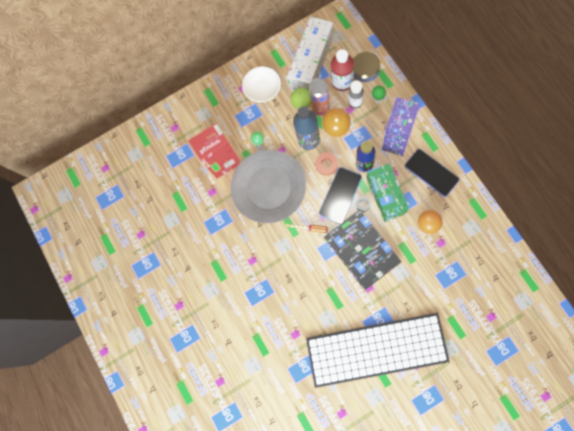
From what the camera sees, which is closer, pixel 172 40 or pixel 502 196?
pixel 172 40

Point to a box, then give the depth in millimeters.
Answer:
[311,53], 1400 millimeters

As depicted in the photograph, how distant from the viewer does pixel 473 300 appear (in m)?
1.262

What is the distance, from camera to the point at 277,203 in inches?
54.40

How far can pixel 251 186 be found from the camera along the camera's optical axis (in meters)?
1.402

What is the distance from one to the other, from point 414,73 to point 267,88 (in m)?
1.111

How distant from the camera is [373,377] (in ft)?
4.066

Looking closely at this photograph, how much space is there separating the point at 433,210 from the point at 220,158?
591mm

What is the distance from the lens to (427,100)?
7.426 feet

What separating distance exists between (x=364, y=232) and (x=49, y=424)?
67.01 inches

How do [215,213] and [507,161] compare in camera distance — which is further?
[507,161]

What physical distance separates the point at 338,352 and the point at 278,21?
3.528ft

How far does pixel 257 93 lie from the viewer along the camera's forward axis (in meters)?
1.465

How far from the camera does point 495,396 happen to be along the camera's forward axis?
1.203 m

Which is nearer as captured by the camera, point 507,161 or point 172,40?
point 172,40

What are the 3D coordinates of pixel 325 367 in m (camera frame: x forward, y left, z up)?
(1.255, -0.100, -0.395)

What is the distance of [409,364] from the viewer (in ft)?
4.038

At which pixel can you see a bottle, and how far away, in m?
[355,95], 1.349 m

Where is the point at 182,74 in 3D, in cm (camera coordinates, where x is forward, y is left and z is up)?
(160.9, 33.6, 45.5)

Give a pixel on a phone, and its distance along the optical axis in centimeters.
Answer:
(339,195), 136.1 centimeters
